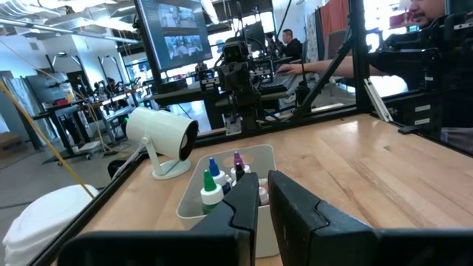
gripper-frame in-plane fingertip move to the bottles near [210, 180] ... left by 4.8cm / down by 10.7cm
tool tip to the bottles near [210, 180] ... 21.3cm
